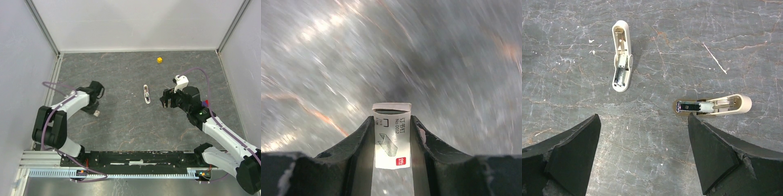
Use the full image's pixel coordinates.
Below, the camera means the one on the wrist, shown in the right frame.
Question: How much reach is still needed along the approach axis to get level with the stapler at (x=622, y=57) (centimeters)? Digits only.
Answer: 16.3

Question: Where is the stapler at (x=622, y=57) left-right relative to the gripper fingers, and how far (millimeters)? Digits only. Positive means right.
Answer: -38

